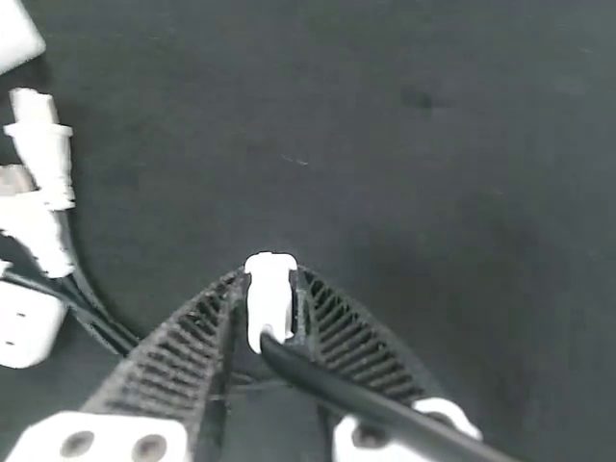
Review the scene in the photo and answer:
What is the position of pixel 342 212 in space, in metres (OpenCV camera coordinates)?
(0.021, -0.007, 0.230)

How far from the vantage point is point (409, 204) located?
0.237 m

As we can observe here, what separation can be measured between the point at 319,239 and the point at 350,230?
0.018 m

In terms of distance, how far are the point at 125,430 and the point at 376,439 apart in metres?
0.043

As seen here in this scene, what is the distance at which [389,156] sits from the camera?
23.8 centimetres

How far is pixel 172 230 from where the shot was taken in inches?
8.41

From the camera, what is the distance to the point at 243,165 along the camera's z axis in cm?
22.4

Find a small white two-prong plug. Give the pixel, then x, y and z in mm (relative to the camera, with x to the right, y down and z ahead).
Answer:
(270, 290), at (-9, 18, 123)

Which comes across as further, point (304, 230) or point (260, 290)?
point (304, 230)

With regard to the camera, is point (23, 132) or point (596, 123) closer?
point (23, 132)

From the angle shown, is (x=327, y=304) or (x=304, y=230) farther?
(x=304, y=230)

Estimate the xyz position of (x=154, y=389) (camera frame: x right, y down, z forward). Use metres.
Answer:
(-0.029, 0.032, 0.086)

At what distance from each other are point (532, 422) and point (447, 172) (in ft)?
0.464

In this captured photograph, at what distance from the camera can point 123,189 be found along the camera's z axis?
212 mm

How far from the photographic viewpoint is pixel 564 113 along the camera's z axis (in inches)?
10.19

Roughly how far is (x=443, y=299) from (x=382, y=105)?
0.362ft

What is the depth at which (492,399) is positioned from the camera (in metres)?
0.232

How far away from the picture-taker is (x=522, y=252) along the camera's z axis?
245 mm

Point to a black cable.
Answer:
(356, 395)
